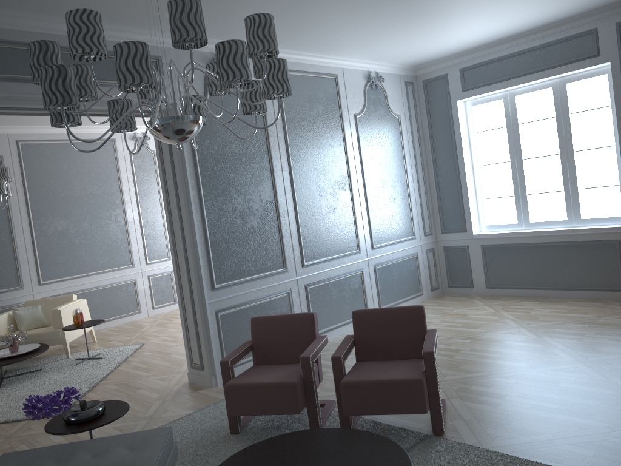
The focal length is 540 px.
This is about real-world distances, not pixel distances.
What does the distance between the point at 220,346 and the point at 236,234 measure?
0.91 m

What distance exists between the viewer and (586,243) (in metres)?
5.34

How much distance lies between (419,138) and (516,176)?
1204 mm

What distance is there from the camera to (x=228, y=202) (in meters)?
4.44

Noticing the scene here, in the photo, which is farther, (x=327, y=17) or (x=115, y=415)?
(x=327, y=17)

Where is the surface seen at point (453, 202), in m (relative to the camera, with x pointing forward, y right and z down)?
(6.34, 1.68, -0.25)

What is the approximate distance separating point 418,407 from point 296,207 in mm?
2526

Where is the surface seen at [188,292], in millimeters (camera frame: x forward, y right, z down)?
(4286, -974, 551)

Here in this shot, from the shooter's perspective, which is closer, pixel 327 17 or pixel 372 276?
pixel 327 17

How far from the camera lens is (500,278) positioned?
605 cm

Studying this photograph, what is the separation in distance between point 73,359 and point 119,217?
2.41m

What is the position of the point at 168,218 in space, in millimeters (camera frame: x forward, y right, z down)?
(4362, -1154, -39)

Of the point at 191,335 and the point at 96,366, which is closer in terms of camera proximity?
the point at 191,335

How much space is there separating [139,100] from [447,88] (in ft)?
16.6

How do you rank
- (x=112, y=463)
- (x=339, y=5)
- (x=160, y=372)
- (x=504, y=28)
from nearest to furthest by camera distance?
(x=112, y=463), (x=339, y=5), (x=160, y=372), (x=504, y=28)

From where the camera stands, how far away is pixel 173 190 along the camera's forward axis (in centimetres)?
425

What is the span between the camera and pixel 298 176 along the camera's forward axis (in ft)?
16.5

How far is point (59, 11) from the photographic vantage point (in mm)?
3404

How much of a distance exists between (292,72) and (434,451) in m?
3.54

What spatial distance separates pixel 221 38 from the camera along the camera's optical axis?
4.35 metres

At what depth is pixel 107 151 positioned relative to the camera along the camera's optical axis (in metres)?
7.51

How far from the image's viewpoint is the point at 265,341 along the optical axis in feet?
11.6

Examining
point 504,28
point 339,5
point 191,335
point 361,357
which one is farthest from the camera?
point 504,28
